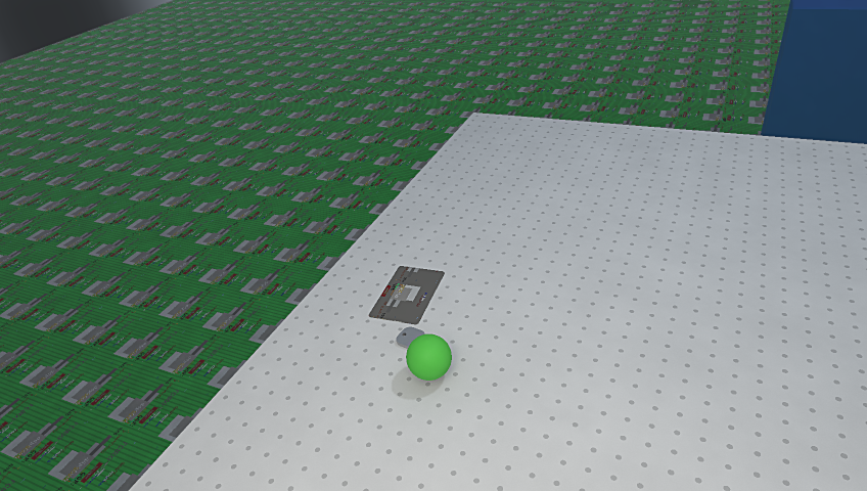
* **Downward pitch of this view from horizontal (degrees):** 35
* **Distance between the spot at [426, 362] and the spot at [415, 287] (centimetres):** 14.2
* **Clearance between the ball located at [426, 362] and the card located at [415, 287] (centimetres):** 5.0
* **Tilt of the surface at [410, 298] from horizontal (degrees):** 0
